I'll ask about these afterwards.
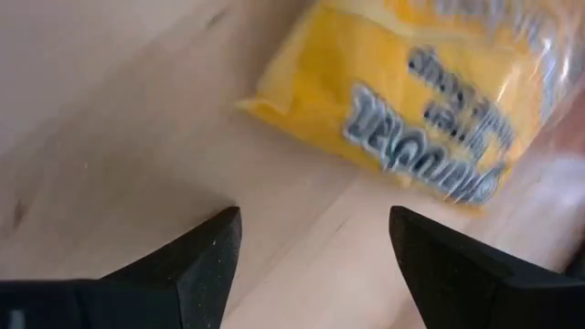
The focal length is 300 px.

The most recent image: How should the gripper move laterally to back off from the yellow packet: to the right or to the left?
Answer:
left
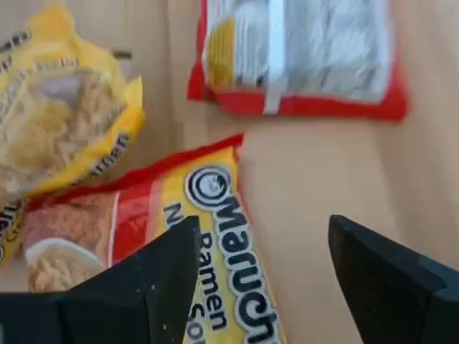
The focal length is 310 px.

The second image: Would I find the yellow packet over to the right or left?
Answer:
left
